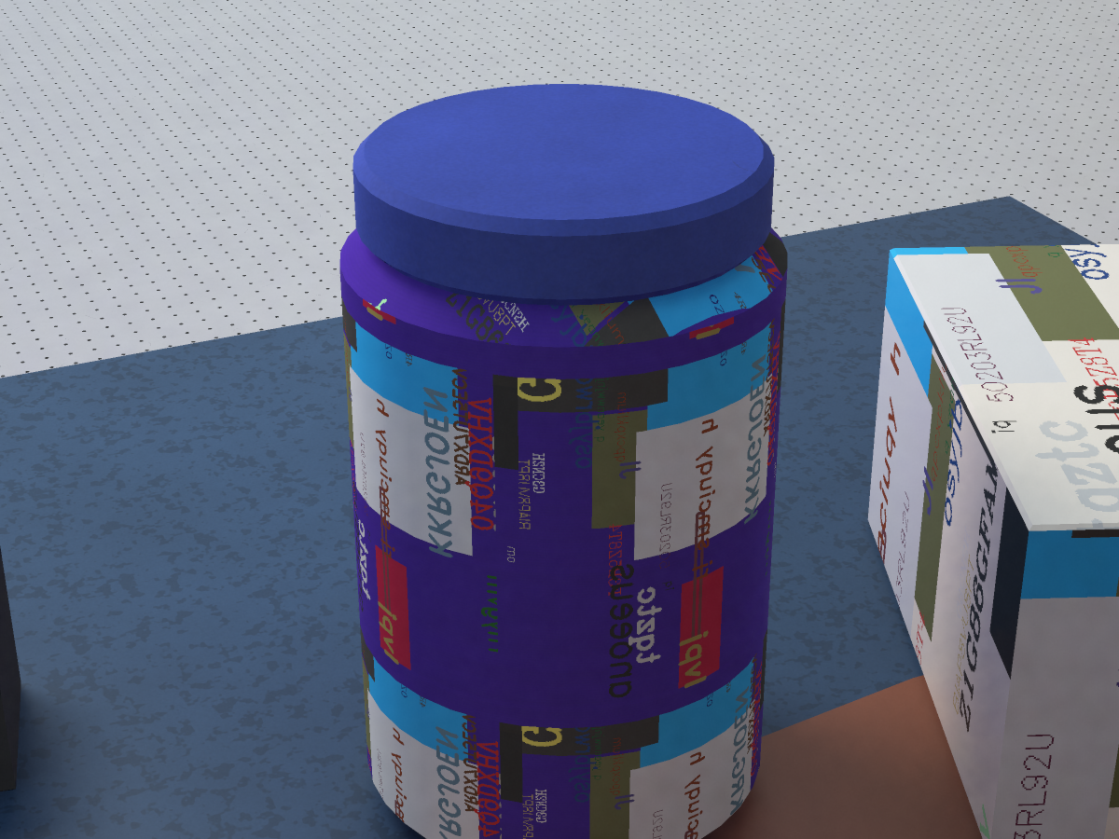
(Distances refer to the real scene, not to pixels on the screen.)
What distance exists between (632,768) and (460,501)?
63mm

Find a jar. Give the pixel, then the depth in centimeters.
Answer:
(563, 459), 33.2 centimeters

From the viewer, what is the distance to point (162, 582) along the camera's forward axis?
475 millimetres

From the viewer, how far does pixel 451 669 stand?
14.11 inches

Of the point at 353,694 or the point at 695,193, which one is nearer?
the point at 695,193

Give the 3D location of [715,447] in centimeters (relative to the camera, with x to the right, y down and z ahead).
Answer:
(2.7, 0.5, 34.2)

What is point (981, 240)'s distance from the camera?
26.13 inches

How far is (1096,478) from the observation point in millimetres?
366

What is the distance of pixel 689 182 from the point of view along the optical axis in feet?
1.093

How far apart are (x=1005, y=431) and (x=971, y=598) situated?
1.38 inches

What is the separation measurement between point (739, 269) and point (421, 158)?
5.8 centimetres

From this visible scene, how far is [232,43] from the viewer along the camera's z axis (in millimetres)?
3616

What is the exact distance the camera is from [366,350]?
0.344 meters

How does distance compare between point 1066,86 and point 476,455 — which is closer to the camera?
point 476,455

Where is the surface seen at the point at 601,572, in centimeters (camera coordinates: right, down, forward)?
(0.7, 2.6, 34.3)

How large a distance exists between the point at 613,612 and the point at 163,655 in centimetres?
14.2

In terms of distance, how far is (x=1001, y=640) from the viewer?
37.1cm
